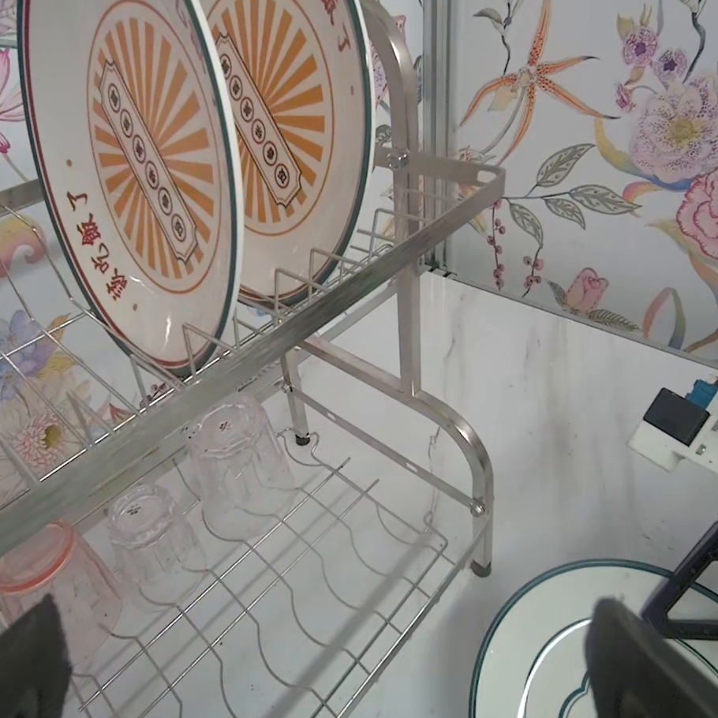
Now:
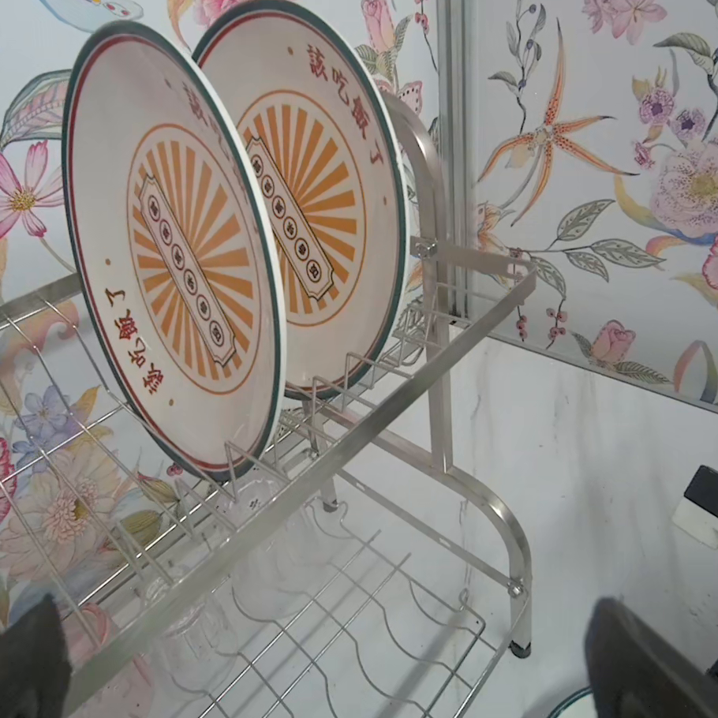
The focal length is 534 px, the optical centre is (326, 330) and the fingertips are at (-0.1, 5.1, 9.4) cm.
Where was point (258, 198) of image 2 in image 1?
[216, 69]
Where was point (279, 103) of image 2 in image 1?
out of view
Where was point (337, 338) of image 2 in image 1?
[303, 240]
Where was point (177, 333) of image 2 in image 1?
[140, 234]
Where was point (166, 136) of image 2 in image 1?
[126, 13]
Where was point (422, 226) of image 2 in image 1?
[394, 135]
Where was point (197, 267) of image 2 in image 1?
[159, 157]
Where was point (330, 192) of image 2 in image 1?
[298, 89]
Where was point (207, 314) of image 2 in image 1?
[169, 208]
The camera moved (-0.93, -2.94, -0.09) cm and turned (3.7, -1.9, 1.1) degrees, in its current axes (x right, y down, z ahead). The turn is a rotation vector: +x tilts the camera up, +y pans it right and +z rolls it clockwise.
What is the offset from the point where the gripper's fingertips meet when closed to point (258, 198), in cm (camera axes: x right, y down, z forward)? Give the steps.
Same point in image 1: (216, 69)
Lens distortion: small
Corrected for the turn = (216, 69) rotated by (-3.7, 1.9, -1.1) degrees = (233, 114)
Parallax in y = 114 - 198 = -84 px
Pixels from centre = 114 - 330 = -216 px
Depth = (focal length * move down - pixels from centre * move ahead) / parallax = (534 * (-2.94) - (-216) * (-0.09)) / (-84) = (-1569.96 - 19.44) / (-84) = -1589.4 / (-84) = 18.9 cm
Right of the camera ≈ -2.4 cm
Down from the camera ≈ -4.4 cm
Offset = (right, down, depth) - fingertips = (-2.4, -4.4, 18.9) - (-0.1, 5.1, 9.4) = (-2.3, -9.5, 9.5) cm
Would the fingertips close on that exact spot? no
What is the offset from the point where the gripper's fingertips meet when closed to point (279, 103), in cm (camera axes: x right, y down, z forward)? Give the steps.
Same point in image 1: out of view, so can't triangulate
Depth ≈ 29.0 cm
Right of the camera ≈ -2.6 cm
Down from the camera ≈ -11.5 cm
Offset = (right, down, depth) - fingertips = (-2.6, -11.5, 29.0) - (-0.1, 5.1, 9.4) = (-2.5, -16.6, 19.6) cm
Would the fingertips close on that exact spot? no
